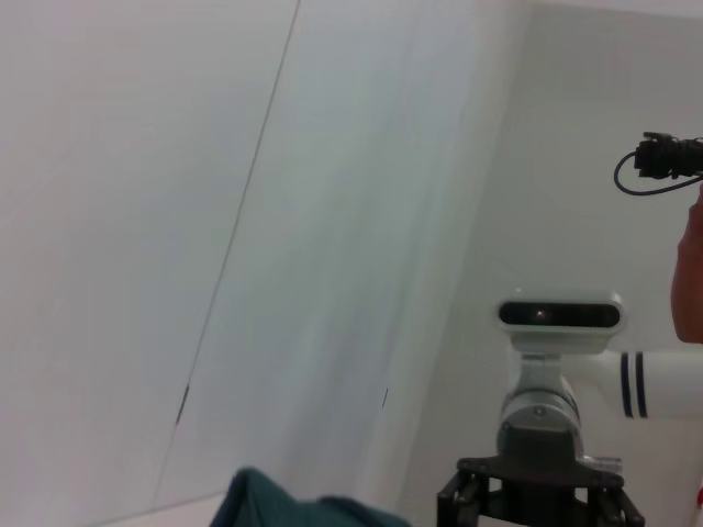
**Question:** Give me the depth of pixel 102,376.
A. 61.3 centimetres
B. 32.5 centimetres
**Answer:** A

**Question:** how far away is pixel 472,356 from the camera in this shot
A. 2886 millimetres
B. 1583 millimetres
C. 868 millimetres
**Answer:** B

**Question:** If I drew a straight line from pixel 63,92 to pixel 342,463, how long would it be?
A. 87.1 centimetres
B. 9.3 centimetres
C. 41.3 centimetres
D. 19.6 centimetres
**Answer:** A

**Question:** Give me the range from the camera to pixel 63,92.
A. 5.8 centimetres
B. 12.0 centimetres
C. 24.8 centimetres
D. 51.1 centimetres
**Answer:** D

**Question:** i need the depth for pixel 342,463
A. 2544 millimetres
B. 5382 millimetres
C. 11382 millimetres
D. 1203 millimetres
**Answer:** D

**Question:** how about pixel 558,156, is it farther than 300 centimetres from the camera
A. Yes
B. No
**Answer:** B

